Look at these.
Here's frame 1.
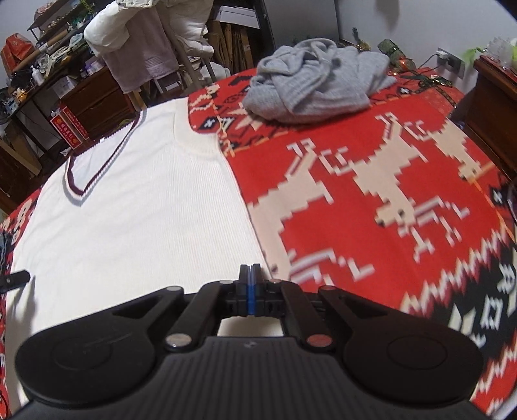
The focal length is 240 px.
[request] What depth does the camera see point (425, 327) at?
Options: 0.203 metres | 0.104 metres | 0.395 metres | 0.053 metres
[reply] 0.053 metres
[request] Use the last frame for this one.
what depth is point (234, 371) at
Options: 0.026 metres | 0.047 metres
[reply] 0.047 metres
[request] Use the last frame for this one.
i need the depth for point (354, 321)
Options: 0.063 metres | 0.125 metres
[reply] 0.063 metres
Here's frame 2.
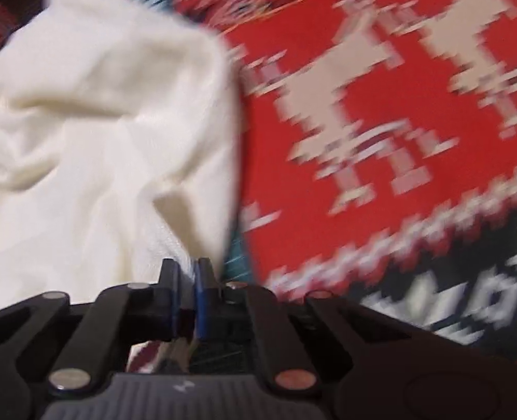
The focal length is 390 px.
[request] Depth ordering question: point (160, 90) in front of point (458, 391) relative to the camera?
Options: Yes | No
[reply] No
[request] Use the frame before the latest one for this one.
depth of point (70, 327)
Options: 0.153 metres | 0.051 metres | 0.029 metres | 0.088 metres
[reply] 0.051 metres
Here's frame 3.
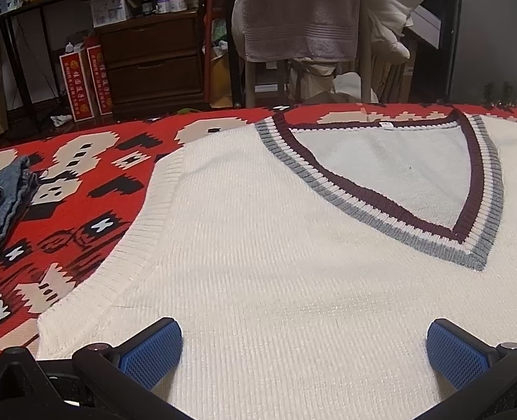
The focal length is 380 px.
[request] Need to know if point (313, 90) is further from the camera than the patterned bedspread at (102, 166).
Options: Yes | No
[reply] Yes
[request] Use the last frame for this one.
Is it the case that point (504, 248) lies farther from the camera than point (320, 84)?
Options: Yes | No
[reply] No
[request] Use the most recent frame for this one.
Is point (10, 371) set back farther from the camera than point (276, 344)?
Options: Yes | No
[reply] No
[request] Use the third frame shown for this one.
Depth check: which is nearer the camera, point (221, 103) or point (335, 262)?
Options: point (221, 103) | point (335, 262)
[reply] point (335, 262)
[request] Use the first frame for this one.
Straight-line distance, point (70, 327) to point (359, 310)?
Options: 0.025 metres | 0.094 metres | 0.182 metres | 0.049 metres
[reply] 0.094 metres
